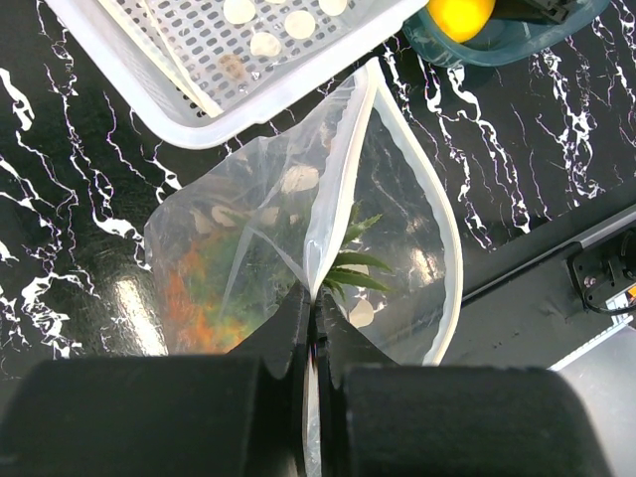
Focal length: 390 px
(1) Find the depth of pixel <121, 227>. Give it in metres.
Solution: approx. 0.337 m
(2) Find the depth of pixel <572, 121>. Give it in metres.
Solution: approx. 0.480 m
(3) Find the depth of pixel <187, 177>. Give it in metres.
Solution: approx. 0.353 m
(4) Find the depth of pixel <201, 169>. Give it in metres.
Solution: approx. 0.357 m
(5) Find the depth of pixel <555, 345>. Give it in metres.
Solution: approx. 0.464 m
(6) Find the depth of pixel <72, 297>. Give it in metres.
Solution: approx. 0.326 m
